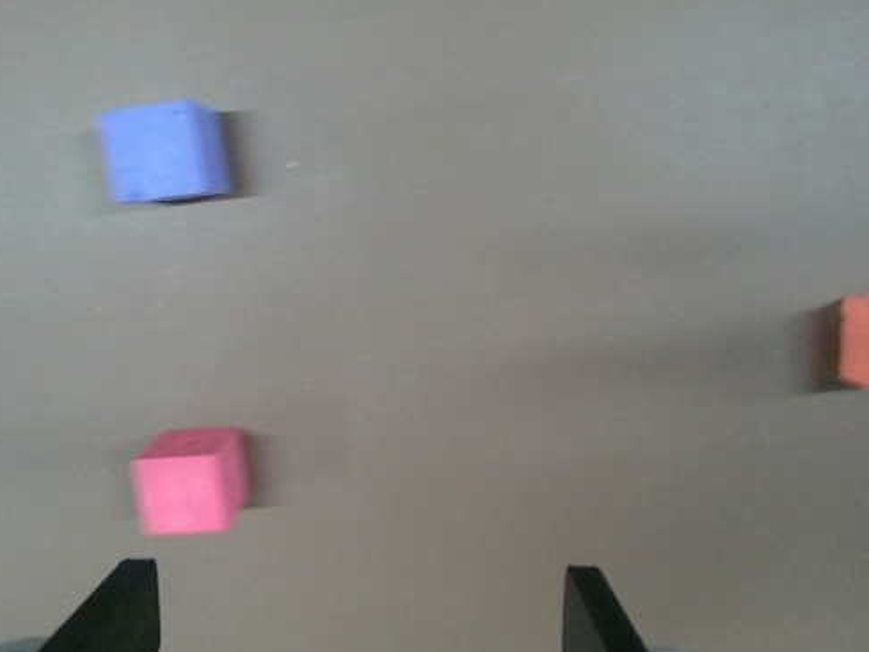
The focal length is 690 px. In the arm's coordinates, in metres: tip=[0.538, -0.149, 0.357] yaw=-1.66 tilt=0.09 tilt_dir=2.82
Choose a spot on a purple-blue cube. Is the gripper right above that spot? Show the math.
Purple-blue cube: at (164, 150)
Where the gripper would land: (401, 343)
Gap right in the picture ≈ -0.148 m
Gap up in the picture ≈ 0.139 m
Picture right, in the arm's axes = (cos(yaw), sin(yaw)) = (cos(-1.66), sin(-1.66)) = (-0.089, -0.996)
Picture up, in the arm's axes = (-sin(yaw), cos(yaw)) = (0.996, -0.089)
Move = gap right × picture right + gap up × picture up = -0.148 × (-0.089, -0.996) + 0.139 × (0.996, -0.089) = (0.152, 0.135) m
Target = tip + move = (0.538, -0.149) + (0.152, 0.135) = (0.690, -0.014) m
Distance to move = √(0.152² + 0.135²) = 0.203 m
Lined up (within 0.02 m)? 0.203 ≥ 0.02, so no
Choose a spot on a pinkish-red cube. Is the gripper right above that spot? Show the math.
Pinkish-red cube: at (189, 477)
Where the gripper would land: (401, 343)
Gap right in the picture ≈ -0.151 m
Gap up in the picture ≈ -0.086 m
Picture right, in the arm's axes = (cos(yaw), sin(yaw)) = (cos(-1.66), sin(-1.66)) = (-0.089, -0.996)
Picture up, in the arm's axes = (-sin(yaw), cos(yaw)) = (0.996, -0.089)
Move = gap right × picture right + gap up × picture up = -0.151 × (-0.089, -0.996) + (-0.086) × (0.996, -0.089) = (-0.072, 0.158) m
Target = tip + move = (0.538, -0.149) + (-0.072, 0.158) = (0.466, 0.009) m
Distance to move = √((-0.072)² + 0.158²) = 0.174 m
Lined up (within 0.02 m)? 0.174 ≥ 0.02, so no
